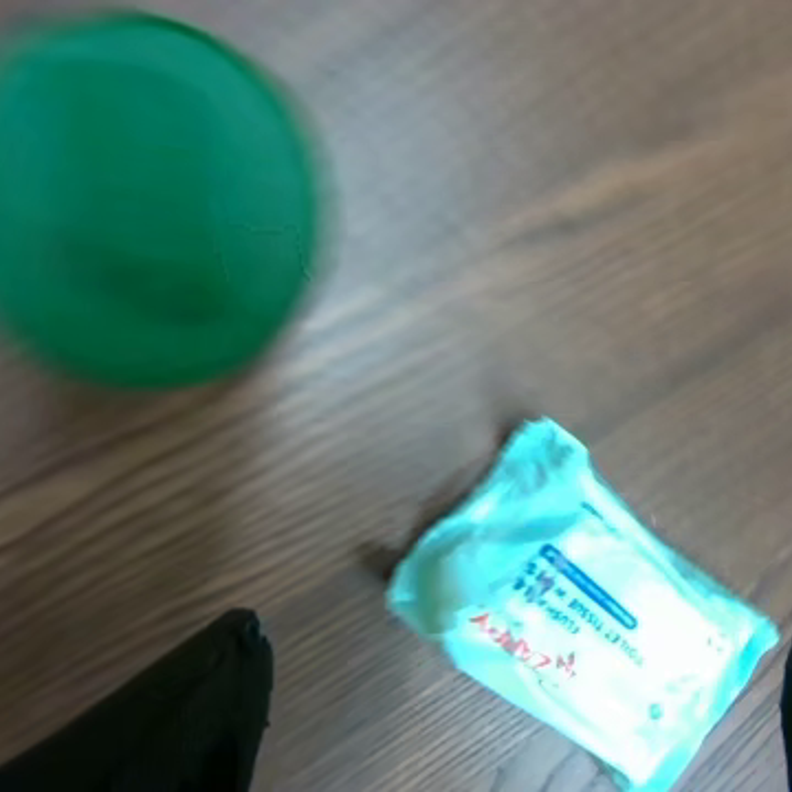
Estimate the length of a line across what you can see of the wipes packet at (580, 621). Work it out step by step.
Real size ≈ 6.9 cm
Opposite edges: (513, 702), (652, 537)
Size in the image = √((652 − 513)² + (702 − 537)²) = 216 px
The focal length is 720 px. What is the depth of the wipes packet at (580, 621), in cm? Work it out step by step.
Depth = focal length × real size / size in the image = 720 × 6.9 / 216 = 23.0 cm
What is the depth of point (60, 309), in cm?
12.0
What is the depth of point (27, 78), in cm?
11.6
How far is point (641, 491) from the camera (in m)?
0.253
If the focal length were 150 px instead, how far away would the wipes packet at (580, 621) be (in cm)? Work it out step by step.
Depth = focal length × real size / size in the image = 150 × 6.9 / 216 = 4.8 cm
